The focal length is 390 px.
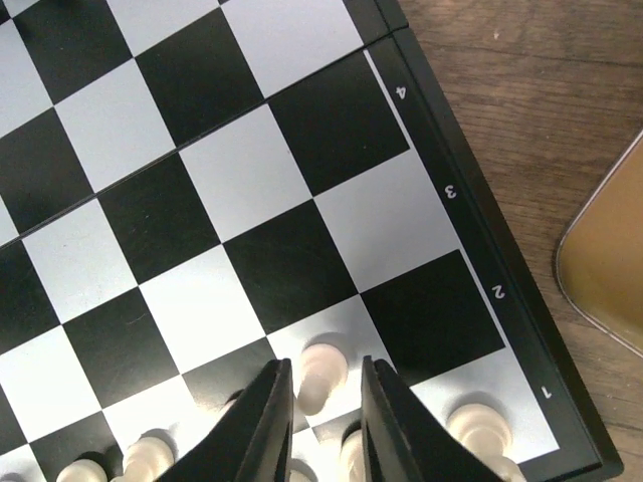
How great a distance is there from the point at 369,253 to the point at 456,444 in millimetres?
64

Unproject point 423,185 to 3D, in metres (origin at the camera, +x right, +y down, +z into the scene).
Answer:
(0.030, -0.016, 0.112)

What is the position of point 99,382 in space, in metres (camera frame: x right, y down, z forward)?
(-0.073, 0.047, 0.130)

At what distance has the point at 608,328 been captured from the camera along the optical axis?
0.113 metres

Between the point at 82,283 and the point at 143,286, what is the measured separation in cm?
2.2

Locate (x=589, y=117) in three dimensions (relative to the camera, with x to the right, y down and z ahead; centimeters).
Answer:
(8.3, -3.8, 11.9)

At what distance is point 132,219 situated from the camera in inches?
4.90

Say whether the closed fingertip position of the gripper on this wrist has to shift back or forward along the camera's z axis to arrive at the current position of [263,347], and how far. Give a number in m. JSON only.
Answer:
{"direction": "forward", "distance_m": 0.026}

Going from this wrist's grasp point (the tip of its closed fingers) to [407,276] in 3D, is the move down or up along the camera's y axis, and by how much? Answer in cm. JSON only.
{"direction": "up", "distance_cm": 2.4}

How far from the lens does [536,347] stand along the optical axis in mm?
110

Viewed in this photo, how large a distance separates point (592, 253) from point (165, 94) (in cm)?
13.1

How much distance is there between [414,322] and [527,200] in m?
0.054

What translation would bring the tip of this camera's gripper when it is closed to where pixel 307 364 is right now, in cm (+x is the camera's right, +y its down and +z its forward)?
(-0.5, 0.1, 1.7)

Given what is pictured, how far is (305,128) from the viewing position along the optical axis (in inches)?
4.54

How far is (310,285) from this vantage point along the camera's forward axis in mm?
118

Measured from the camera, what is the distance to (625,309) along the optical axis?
9.0cm

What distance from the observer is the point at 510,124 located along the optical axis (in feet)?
0.402

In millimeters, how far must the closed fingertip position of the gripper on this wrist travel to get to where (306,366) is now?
17

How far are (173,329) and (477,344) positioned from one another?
0.093 meters

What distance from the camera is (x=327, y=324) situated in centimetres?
11.8

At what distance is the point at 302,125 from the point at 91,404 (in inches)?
4.54

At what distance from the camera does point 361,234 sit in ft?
0.377
